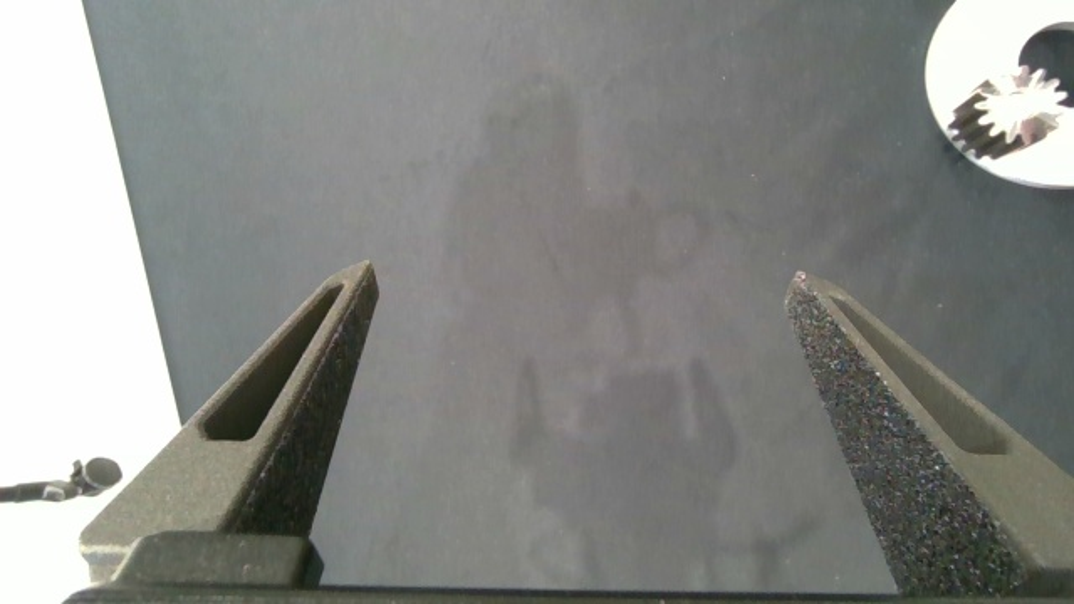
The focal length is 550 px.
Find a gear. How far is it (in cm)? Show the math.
Position in the image: (1009, 114)
Edge pixels: (994, 77), (1021, 147)
Size in the image = √((1021 - 994)² + (147 - 77)²) = 75 px
True size ≈ 4.2 cm
Depth = focal length × true size / size in the image = 550 × 4.2 / 75 = 30.8 cm
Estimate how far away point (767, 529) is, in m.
0.314
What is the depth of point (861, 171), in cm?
32.2
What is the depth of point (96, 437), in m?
0.379
